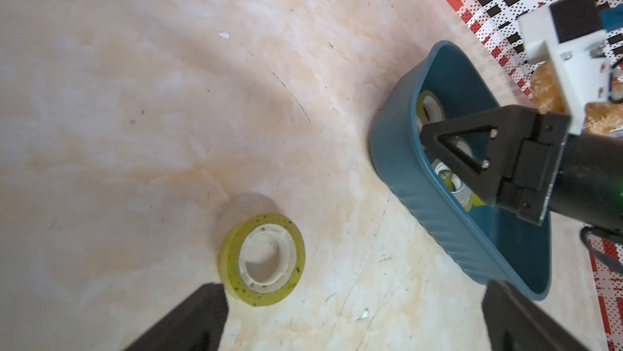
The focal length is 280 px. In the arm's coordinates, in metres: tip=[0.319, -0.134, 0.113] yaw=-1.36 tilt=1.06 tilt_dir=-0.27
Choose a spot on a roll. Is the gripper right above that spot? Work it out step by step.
Roll: pixel (262, 259)
Where the gripper would land: (253, 287)
Error right in the image ~ 0.010 m
Error up in the image ~ 0.014 m
Image right, in the arm's axes = (cos(yaw), sin(yaw)) = (cos(-1.36), sin(-1.36)) = (0.209, -0.978)
Image up, in the arm's axes = (-sin(yaw), cos(yaw)) = (0.978, 0.209)
Move = error right * image right + error up * image up = 0.010 * (0.209, -0.978) + 0.014 * (0.978, 0.209) = (0.016, -0.007) m
New position = tip + move = (0.319, -0.134) + (0.016, -0.007) = (0.335, -0.141) m
Length of the move = sqrt(0.016**2 + (-0.007)**2) = 0.017 m
Lined up (within 0.02 m)? 0.017 < 0.02, so yes
